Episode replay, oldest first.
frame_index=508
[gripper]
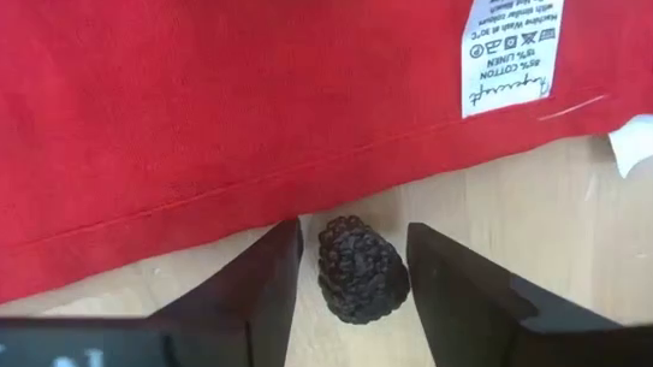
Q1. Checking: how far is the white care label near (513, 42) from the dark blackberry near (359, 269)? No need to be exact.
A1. 66 mm.

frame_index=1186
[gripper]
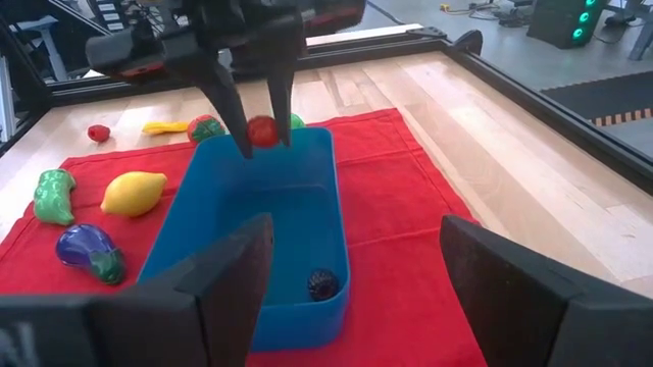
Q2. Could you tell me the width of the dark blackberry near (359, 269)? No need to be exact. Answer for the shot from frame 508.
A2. 21 mm.

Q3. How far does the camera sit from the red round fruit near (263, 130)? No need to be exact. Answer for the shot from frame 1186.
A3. 236 mm.

